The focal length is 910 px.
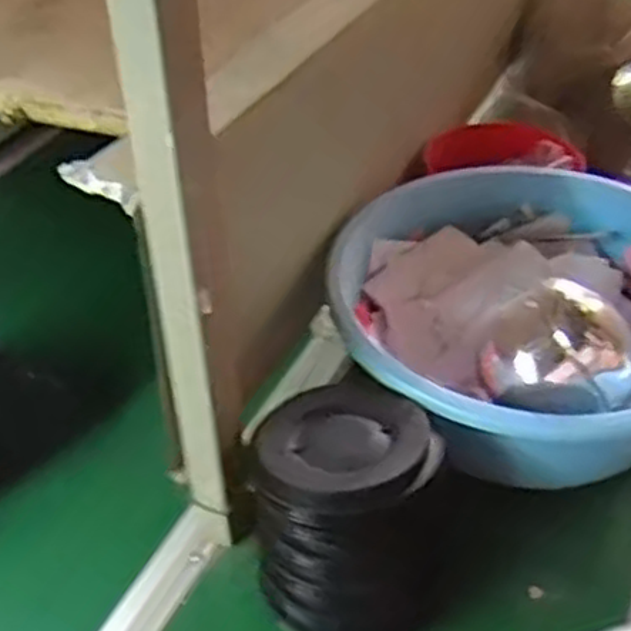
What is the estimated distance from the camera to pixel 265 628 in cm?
69.3

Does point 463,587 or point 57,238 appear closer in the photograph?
point 463,587

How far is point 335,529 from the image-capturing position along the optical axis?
628 mm

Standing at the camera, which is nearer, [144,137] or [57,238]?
[144,137]

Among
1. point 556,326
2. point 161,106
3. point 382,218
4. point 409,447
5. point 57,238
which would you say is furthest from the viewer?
point 57,238

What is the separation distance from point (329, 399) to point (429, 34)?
0.63 metres

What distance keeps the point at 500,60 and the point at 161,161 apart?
0.83 m

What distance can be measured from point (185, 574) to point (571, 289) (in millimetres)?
392

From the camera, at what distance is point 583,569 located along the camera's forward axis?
783 millimetres

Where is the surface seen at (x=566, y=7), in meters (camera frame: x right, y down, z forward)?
(0.352, -0.431, 1.274)

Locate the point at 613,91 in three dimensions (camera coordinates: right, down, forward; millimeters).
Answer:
(392, -295, 1191)

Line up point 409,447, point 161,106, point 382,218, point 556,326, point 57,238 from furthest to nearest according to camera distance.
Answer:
point 57,238 → point 382,218 → point 556,326 → point 409,447 → point 161,106

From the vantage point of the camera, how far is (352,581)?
645mm

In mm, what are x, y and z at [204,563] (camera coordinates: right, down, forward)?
(-90, 202, 744)

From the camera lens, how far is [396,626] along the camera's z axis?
0.66 meters

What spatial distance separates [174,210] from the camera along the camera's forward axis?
55.2 centimetres

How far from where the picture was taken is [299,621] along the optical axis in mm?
681

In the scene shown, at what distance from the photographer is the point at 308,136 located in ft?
3.37

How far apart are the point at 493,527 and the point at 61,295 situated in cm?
67.8

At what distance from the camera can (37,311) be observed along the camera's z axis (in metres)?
1.19

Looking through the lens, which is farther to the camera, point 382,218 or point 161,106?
point 382,218

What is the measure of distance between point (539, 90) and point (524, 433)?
2.400ft

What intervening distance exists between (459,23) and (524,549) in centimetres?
68.8
